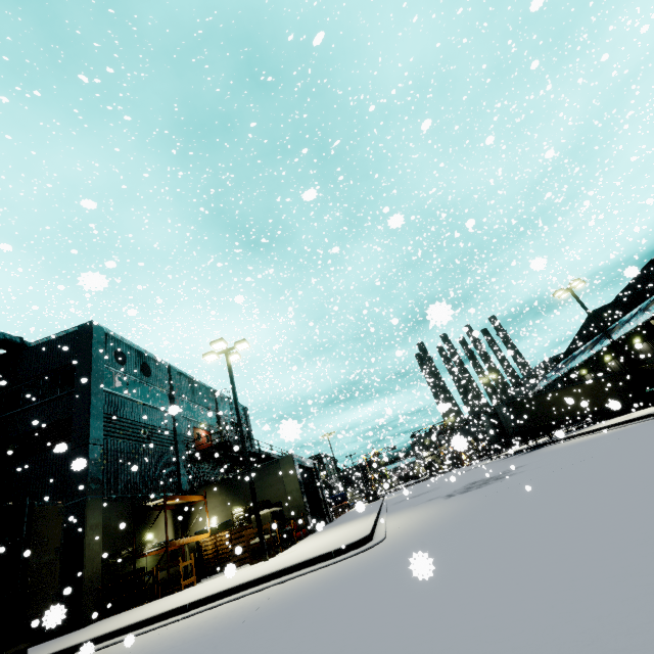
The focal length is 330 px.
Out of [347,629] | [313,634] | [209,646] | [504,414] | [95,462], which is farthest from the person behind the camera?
[504,414]

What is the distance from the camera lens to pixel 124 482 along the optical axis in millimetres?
18094

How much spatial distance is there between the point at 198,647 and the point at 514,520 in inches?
233

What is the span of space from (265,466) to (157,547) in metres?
7.40

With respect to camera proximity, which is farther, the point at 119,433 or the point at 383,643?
the point at 119,433

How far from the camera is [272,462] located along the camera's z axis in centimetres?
2253

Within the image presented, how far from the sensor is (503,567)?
3.97 meters

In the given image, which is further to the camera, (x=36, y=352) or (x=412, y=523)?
(x=36, y=352)

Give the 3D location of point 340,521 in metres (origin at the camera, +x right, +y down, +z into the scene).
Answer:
(0.95, 13.34, 22.41)

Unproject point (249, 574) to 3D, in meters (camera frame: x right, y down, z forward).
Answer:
(-2.48, 7.95, 10.49)

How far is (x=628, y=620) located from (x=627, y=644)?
285 mm

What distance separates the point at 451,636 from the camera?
2.84 meters

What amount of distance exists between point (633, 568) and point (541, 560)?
1104 mm

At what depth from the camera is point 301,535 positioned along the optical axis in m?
18.4

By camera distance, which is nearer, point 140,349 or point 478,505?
point 478,505

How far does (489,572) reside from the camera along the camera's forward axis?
3971 millimetres

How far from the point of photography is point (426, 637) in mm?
2986

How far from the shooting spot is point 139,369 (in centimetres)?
2314

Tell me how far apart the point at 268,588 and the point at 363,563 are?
10.1 ft

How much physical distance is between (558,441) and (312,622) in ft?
97.5

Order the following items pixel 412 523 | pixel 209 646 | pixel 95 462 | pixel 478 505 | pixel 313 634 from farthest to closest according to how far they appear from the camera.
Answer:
pixel 95 462 → pixel 412 523 → pixel 478 505 → pixel 209 646 → pixel 313 634

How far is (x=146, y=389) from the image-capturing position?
76.5 feet

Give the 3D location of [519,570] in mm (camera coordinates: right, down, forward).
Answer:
(2172, 2748, 3688)
